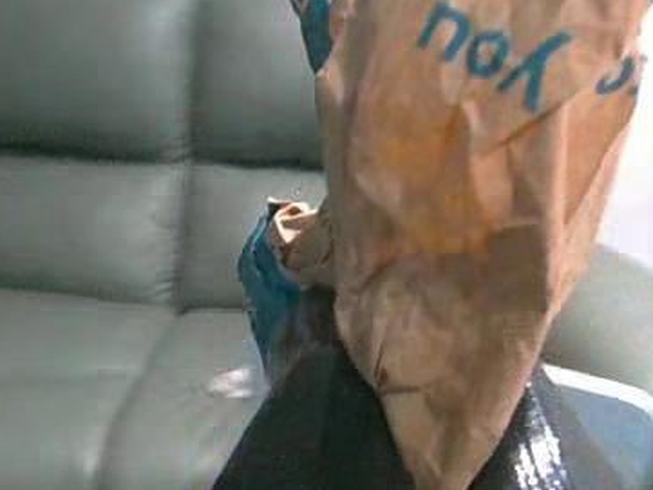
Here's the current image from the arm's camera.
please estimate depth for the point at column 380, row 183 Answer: That's 6.2 cm.
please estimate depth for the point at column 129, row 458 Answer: That's 82.2 cm.
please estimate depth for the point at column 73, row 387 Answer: That's 92.8 cm.
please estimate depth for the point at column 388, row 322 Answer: That's 6.2 cm.
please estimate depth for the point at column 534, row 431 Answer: That's 6.1 cm.
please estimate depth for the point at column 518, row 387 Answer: That's 5.8 cm.
